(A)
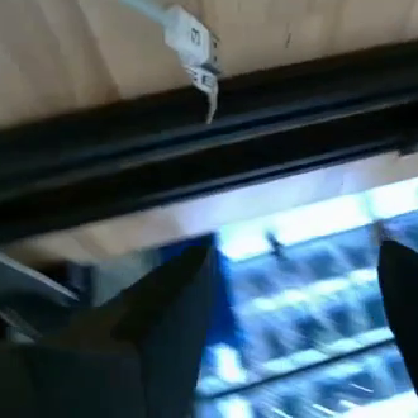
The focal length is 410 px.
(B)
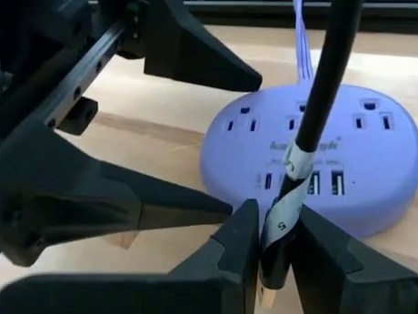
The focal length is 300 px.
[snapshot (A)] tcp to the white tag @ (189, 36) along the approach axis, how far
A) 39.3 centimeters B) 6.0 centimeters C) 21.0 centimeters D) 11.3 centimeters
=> B
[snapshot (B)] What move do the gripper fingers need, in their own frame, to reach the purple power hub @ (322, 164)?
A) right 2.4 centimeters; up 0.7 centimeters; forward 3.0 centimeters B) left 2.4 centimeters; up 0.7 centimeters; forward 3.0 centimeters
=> A
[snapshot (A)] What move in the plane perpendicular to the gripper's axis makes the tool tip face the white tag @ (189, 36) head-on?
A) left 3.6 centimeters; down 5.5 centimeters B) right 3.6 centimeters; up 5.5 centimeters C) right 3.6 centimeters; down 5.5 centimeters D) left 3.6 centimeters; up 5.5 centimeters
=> D
